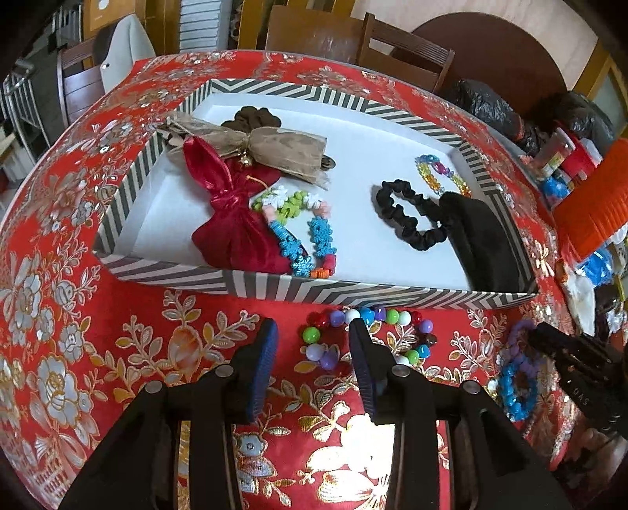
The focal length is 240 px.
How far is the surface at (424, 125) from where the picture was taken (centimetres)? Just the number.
24.2
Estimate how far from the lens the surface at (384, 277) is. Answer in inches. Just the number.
6.2
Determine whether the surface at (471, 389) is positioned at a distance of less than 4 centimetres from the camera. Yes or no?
No.
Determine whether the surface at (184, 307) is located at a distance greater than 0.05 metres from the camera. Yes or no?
Yes.
